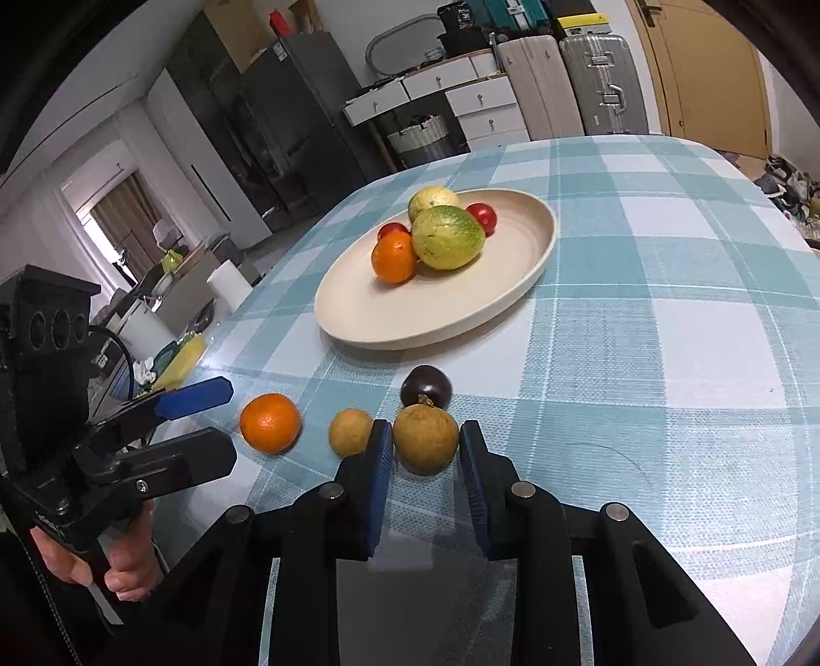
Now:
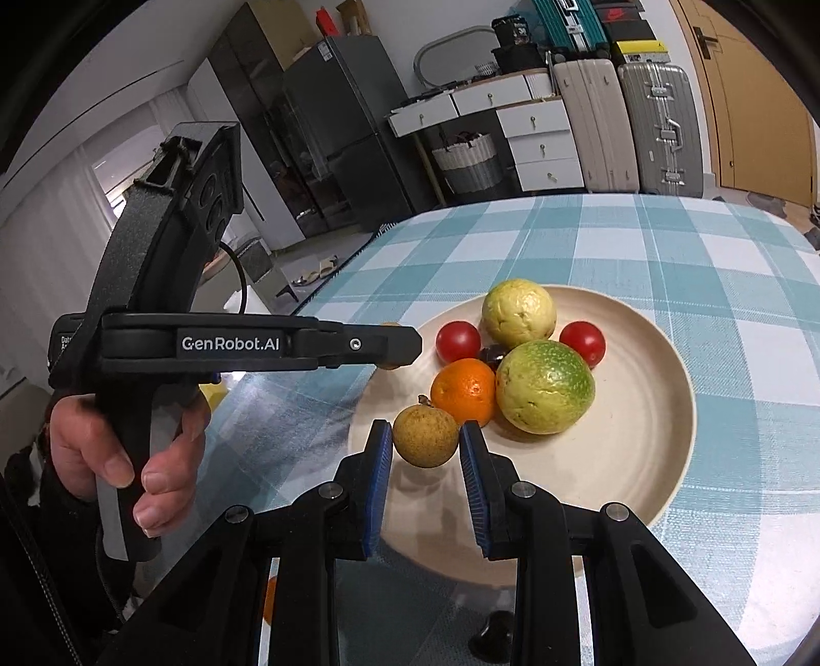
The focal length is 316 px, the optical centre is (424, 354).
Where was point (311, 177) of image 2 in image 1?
[274, 174]
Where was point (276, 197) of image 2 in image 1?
[240, 197]
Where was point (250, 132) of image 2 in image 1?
[212, 137]
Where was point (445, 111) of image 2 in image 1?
[396, 97]
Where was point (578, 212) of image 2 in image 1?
[501, 156]
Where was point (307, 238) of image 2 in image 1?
[274, 233]
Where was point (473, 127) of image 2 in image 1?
[425, 110]
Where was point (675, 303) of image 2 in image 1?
[566, 193]
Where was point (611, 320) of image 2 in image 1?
[507, 207]
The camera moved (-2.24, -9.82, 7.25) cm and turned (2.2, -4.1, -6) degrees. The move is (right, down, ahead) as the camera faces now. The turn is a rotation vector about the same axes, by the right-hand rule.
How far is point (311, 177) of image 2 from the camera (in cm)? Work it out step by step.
Match in image 1: (274, 174)
Lens distortion: too large to triangulate
Estimated depth ≈ 255.9 cm
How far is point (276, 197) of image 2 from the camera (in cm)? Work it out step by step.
Match in image 1: (240, 197)
Lens distortion: too large to triangulate
Estimated depth ≈ 289.7 cm
